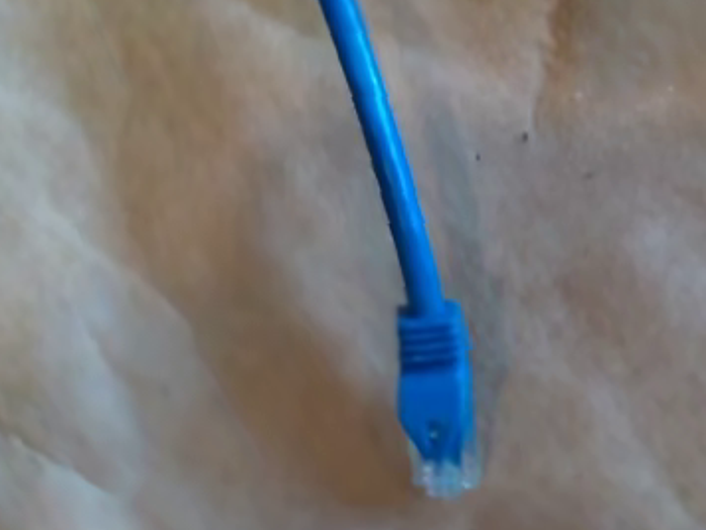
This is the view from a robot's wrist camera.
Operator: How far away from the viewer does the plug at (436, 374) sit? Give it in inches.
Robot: That's 8.3 inches.
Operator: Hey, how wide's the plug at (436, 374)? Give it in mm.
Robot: 13 millimeters wide.
